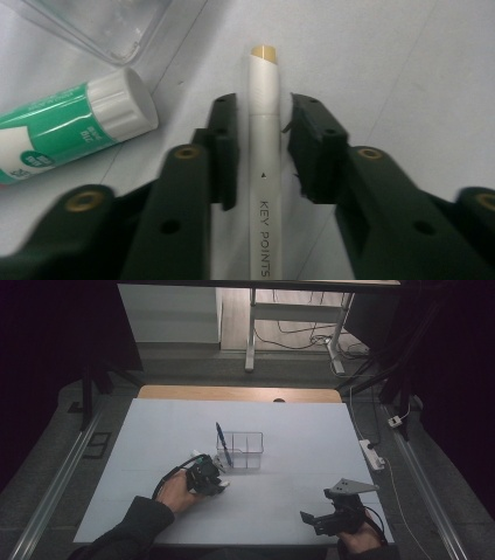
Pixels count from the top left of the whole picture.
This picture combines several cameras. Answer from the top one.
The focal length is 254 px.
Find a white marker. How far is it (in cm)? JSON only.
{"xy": [264, 175], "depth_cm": 9.8}
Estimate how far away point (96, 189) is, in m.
0.06
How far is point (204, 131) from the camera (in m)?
0.08
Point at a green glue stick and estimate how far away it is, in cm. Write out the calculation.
Pixel: (70, 132)
Edge pixels: (58, 93), (82, 156)
Span in pixels = √((82 - 58)² + (156 - 93)²) = 67 px
Physical span ≈ 2.4 cm
Distance from the camera = focal length · physical span / span in pixels = 254 · 2.4 / 67 = 9.1 cm
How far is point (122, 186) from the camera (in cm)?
10.7
